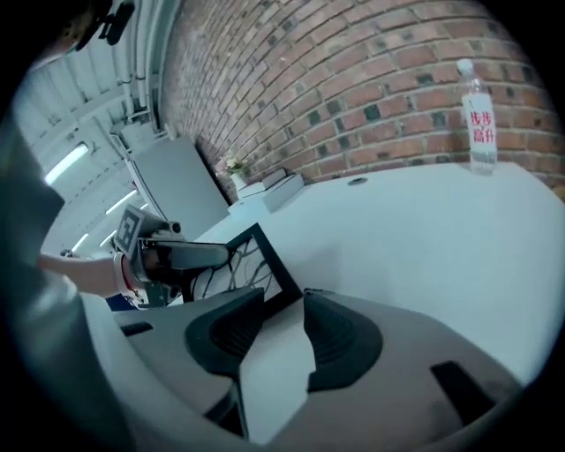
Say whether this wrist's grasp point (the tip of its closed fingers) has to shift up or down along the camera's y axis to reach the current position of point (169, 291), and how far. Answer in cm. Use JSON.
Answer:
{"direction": "down", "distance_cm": 4.6}

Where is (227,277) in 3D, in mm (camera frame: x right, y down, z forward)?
(-68, 68, 148)

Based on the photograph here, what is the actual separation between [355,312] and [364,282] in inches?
3.14

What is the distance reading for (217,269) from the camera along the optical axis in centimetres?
15.9

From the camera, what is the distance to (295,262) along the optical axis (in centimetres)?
20.0

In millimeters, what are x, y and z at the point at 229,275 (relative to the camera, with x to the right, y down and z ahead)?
(-64, 65, 148)

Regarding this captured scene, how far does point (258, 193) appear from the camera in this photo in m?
0.550

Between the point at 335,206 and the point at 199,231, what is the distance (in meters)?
1.072

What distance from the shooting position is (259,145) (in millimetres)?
610

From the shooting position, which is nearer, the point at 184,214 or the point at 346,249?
the point at 346,249

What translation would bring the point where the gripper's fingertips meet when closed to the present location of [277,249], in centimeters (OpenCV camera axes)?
(-0.3, 0.0, 14.7)

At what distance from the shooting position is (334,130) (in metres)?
0.369

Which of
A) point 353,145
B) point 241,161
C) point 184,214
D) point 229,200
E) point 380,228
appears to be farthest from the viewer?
point 229,200

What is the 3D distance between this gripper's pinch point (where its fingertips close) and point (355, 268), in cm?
10.0

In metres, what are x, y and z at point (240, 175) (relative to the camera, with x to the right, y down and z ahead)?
(-0.250, -0.278, 0.742)

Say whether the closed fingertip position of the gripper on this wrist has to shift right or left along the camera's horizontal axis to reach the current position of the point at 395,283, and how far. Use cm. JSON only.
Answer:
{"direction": "right", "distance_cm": 11.9}

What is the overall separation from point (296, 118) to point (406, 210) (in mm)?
468

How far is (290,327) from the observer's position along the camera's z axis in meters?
0.113

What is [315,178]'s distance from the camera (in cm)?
53.4

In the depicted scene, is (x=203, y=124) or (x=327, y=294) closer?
(x=327, y=294)

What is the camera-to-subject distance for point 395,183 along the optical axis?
246mm

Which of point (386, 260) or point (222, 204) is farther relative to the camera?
point (222, 204)

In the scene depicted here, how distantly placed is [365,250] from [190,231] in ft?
3.797

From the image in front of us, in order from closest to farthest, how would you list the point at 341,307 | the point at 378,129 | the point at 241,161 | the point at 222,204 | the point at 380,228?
1. the point at 341,307
2. the point at 380,228
3. the point at 378,129
4. the point at 241,161
5. the point at 222,204

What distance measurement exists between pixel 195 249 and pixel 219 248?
29mm

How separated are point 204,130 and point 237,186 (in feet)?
1.982

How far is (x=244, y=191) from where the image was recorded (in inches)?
24.64
